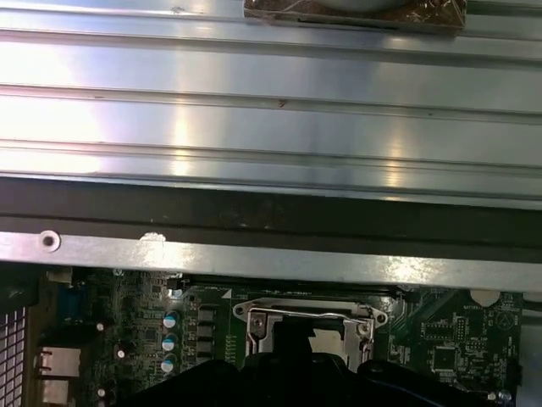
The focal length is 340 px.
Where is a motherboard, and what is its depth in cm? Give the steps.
Position in the image: (163, 324)
Edges: (97, 337), (519, 337)
Span in pixels = 519 - 97 = 422 px
Actual span: about 28.5 cm
Distance from the camera = focal length * actual span / span in pixels = 340 * 28.5 / 422 = 23.0 cm
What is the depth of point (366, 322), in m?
0.22
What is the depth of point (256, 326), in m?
0.22
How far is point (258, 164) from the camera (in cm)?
24.8
